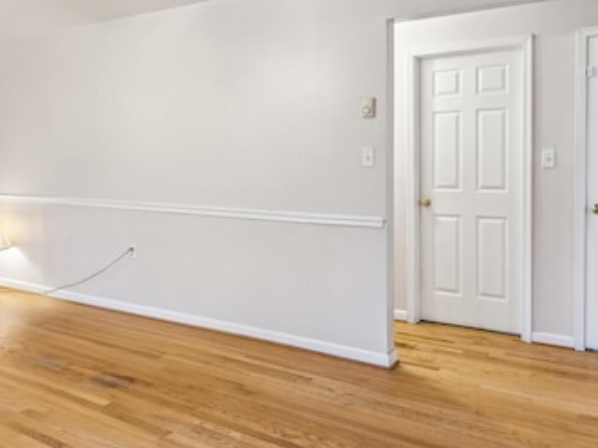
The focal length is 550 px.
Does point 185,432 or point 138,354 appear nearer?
point 185,432

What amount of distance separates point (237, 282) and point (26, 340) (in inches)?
57.2

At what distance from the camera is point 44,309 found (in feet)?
14.4

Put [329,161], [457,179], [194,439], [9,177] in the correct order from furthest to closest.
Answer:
[9,177] → [457,179] → [329,161] → [194,439]

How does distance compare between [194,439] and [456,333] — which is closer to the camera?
[194,439]

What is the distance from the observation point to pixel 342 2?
3.21 m

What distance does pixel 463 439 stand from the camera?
2481mm

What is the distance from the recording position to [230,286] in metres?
3.86

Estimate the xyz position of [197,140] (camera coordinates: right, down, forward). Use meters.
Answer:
(-0.74, -0.62, 3.87)

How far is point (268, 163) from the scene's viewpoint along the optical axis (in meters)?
3.60

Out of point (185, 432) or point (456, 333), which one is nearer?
point (185, 432)

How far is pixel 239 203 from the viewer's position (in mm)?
3748

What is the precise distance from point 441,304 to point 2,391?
2905 mm

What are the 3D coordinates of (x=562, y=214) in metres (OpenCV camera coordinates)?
(1.67, -0.08, 3.60)

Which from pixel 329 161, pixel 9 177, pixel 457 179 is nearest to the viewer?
pixel 329 161

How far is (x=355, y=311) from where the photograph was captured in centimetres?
338

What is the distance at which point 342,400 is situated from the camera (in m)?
2.85

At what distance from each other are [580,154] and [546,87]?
479mm

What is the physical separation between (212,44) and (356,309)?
2039 mm

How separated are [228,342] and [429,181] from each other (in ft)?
6.05

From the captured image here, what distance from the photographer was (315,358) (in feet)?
11.3

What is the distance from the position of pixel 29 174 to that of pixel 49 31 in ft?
4.25

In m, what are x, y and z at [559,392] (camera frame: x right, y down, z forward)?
(1.32, 0.85, 2.98)
